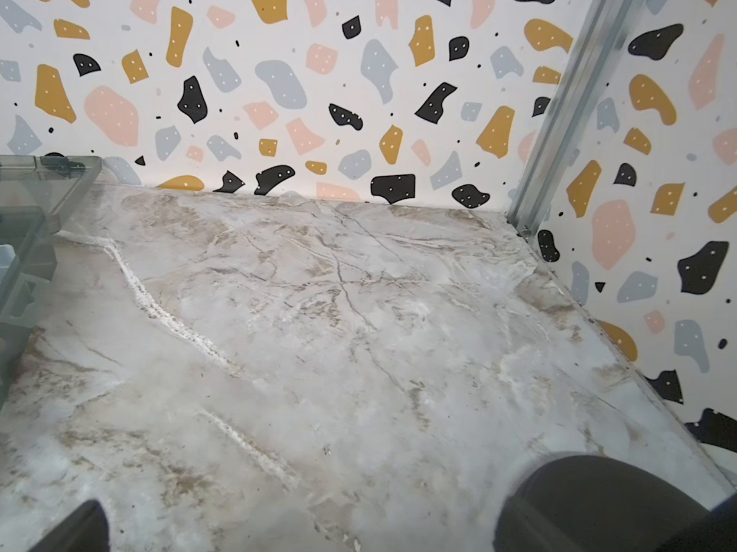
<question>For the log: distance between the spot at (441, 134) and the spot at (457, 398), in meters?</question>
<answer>0.32</answer>
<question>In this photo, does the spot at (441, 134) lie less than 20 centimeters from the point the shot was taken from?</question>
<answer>no</answer>
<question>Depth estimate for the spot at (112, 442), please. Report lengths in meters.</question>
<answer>0.19</answer>
